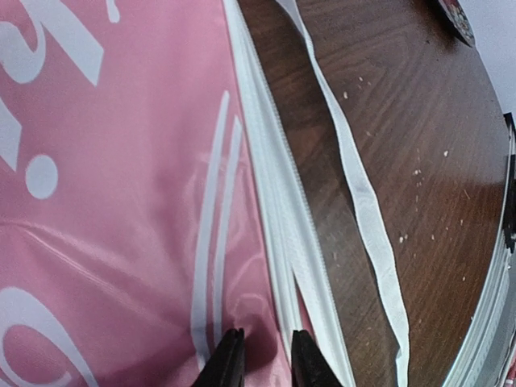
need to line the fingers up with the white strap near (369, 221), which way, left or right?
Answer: right
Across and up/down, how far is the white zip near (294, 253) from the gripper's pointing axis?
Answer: right by 1.0 cm and up by 2.3 cm
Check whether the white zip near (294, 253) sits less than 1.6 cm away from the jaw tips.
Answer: no
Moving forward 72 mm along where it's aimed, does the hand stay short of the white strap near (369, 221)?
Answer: no
